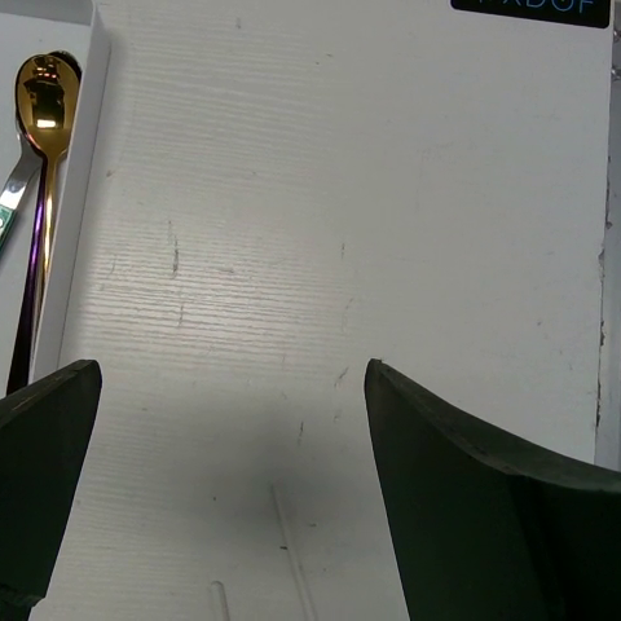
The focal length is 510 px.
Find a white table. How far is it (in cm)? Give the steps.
Pixel: (356, 194)
Edge pixels: (70, 302), (599, 326)
Size in pixels = √((599 - 70)² + (326 - 302)²) = 530 px
Actual size ≈ 33.7 cm
Distance = focal length · actual size / size in pixels = 510 · 33.7 / 530 = 32.4 cm
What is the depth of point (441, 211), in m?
0.327
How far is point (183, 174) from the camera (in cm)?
32.3
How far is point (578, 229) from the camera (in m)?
0.329
